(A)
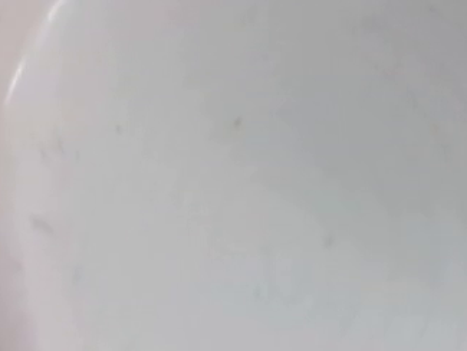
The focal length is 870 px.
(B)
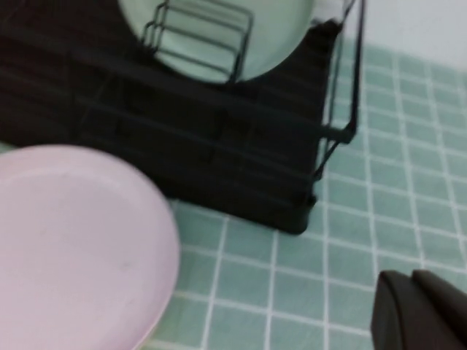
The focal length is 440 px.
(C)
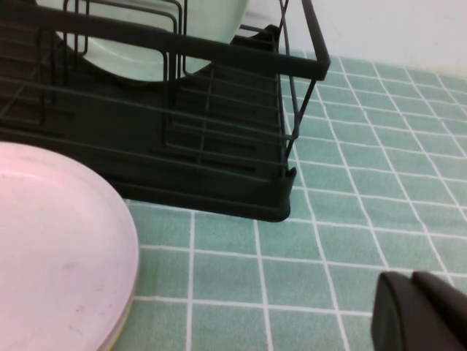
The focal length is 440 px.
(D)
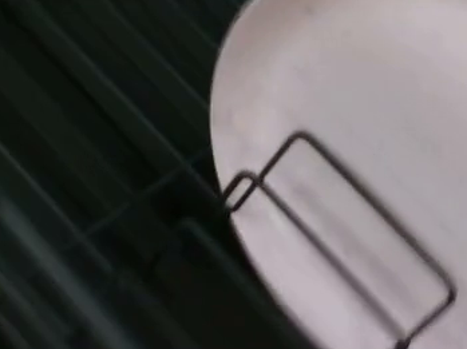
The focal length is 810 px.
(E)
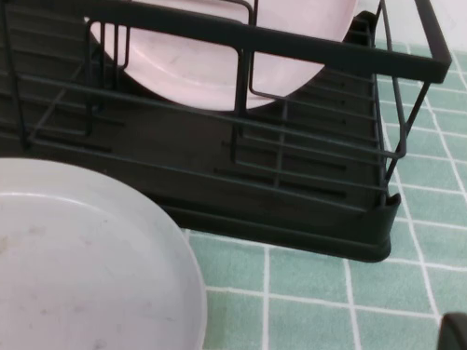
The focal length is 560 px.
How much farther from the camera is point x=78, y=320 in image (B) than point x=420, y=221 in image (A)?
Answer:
0.154 m
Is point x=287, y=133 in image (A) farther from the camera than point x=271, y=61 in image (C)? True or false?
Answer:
false
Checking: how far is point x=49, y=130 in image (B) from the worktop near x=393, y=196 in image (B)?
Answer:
roughly 0.378 m
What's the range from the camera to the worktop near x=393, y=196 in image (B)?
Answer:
roughly 0.510 m
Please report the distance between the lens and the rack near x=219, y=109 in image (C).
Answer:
roughly 0.465 m
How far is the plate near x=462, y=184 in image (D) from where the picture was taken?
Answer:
roughly 0.279 m
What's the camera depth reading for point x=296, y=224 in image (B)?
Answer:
roughly 0.437 m
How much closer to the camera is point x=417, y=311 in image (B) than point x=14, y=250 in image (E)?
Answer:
0.235 m
